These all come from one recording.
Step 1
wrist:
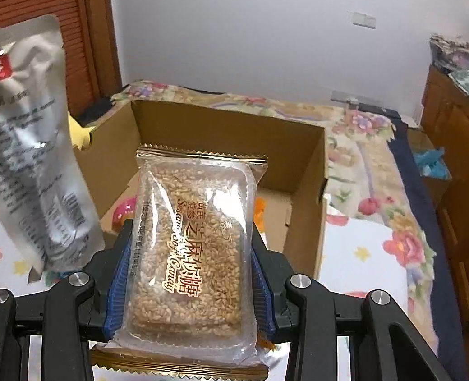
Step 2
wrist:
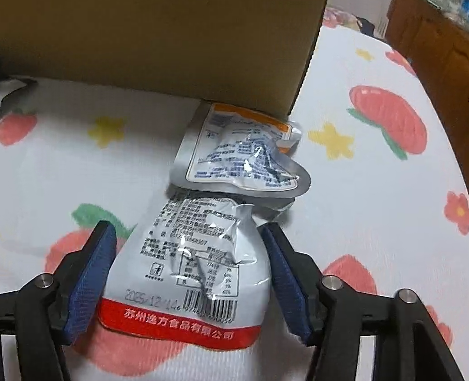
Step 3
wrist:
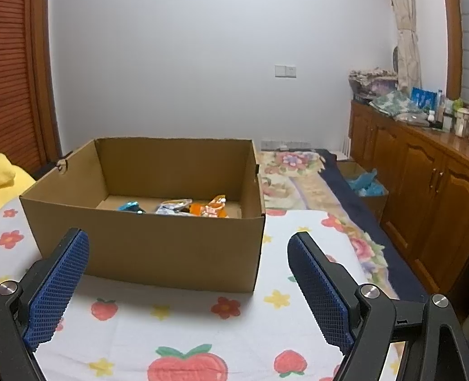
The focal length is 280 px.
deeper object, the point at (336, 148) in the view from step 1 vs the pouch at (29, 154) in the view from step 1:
point at (336, 148) in the view from step 1
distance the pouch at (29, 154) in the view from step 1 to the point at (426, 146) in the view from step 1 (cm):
205.5
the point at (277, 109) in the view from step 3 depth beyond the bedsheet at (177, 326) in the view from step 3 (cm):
183.6
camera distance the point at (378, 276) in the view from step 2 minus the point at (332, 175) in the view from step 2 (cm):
-3.0
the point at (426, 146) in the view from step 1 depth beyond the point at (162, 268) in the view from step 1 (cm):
146.5
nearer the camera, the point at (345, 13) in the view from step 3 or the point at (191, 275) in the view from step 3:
point at (191, 275) in the view from step 3
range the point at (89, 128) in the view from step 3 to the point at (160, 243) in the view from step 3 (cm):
224.6
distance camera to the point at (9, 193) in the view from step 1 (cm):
11.6
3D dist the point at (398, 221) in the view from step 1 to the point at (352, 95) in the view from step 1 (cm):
144.8
